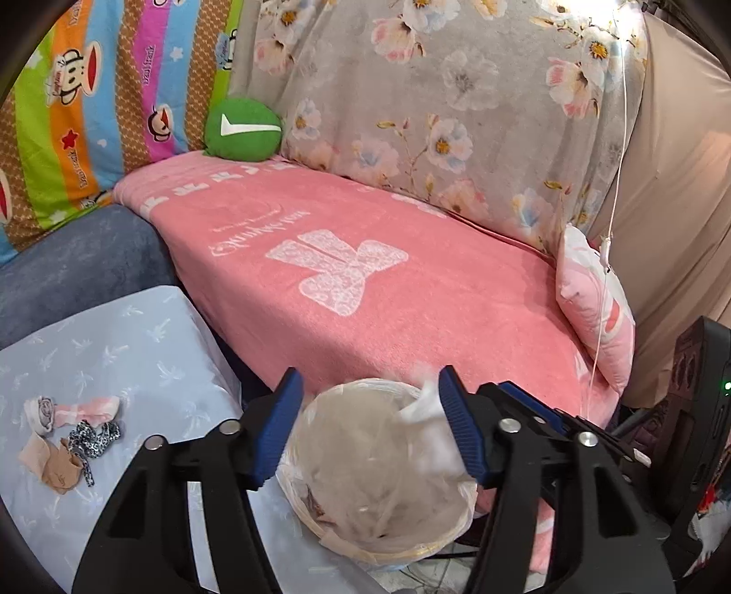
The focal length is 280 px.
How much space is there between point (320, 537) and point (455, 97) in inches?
40.13

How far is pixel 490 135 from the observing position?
690mm

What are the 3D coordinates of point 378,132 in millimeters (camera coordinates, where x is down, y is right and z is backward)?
(-572, 23, -848)

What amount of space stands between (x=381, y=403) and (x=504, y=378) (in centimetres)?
20.2

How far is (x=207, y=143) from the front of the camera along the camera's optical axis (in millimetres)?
915

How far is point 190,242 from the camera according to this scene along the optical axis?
0.51 m

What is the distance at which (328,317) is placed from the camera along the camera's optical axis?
16.81 inches

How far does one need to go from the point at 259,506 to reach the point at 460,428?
27.0 centimetres

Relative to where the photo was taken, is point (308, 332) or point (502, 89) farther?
point (502, 89)

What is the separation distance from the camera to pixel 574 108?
0.51m

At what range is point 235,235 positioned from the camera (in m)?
0.54

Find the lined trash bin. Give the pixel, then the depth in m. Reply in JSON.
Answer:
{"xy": [320, 517], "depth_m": 0.230}

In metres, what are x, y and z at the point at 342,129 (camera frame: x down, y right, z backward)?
(-0.623, -0.106, -0.897)

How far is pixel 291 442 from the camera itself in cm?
28.3

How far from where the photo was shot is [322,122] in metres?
0.91

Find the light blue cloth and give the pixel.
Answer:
[114,347]

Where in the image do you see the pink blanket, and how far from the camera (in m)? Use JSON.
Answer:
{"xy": [411, 297], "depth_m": 0.515}

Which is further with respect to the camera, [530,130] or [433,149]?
[433,149]

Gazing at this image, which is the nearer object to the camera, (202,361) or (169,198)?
(202,361)

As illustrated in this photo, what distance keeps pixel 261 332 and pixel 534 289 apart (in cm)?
65.3
